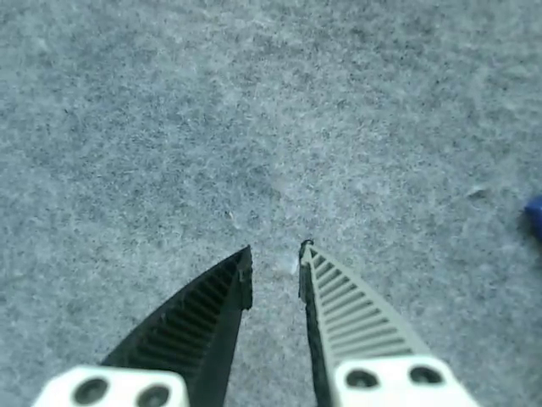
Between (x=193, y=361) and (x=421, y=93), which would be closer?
(x=193, y=361)

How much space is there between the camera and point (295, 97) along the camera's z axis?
149mm

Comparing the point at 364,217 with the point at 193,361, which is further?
the point at 364,217

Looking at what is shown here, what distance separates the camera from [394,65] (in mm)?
145

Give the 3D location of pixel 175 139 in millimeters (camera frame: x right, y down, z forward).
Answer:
(-38, -26, 155)

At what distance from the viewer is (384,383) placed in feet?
0.233

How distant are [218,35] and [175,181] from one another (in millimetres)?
60

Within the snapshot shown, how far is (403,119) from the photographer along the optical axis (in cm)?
14.6

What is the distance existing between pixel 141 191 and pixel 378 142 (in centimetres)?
9.7

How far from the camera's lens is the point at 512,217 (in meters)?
0.145

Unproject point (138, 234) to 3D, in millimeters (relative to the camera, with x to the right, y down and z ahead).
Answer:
(-55, 13, 159)

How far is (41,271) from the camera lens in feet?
0.535

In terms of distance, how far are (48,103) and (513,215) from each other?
18.9 centimetres

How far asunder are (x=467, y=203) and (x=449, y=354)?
0.060 meters

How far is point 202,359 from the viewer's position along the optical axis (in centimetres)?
8.4

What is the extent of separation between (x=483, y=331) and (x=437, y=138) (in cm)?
7.7

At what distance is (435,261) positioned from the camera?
0.149 meters

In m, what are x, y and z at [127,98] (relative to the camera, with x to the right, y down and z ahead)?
(-0.058, -0.043, 0.155)

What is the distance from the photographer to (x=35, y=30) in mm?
156

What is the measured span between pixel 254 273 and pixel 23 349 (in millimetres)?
107

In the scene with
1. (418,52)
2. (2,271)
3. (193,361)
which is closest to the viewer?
(193,361)

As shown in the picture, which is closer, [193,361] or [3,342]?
[193,361]

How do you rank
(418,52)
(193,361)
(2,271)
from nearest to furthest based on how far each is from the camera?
(193,361) < (418,52) < (2,271)
